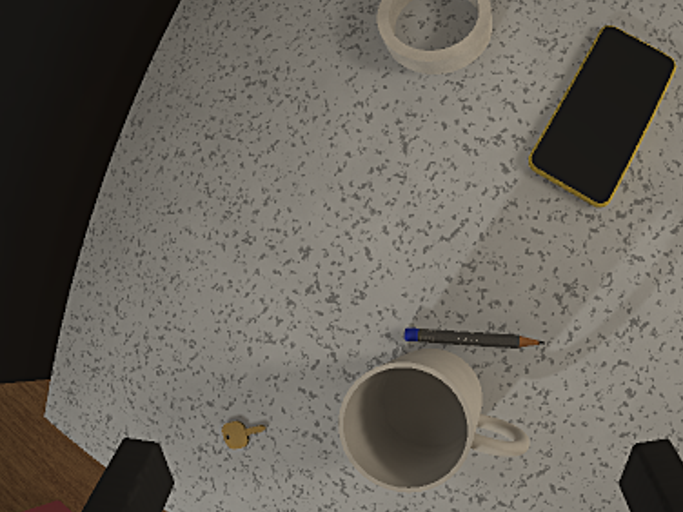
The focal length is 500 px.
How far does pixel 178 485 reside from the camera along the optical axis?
0.44 meters

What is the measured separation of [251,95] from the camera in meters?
0.45

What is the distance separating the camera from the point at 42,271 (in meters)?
0.57

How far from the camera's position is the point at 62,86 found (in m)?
0.51

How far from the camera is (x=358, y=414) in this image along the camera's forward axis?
0.32 metres

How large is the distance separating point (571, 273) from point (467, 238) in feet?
0.27

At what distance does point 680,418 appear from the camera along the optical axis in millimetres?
304

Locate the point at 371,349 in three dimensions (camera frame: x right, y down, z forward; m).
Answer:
(0.023, 0.073, 0.388)

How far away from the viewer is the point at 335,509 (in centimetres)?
38.5

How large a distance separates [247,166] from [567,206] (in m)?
0.27

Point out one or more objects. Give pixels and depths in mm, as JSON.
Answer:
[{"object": "phone", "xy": [603, 117], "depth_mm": 338}, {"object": "pencil", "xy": [469, 338], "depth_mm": 355}, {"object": "mug", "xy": [420, 422], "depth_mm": 366}, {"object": "key", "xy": [238, 434], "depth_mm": 415}]

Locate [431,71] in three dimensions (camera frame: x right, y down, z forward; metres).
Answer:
(0.072, -0.151, 0.389)

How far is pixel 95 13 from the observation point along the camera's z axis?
504mm
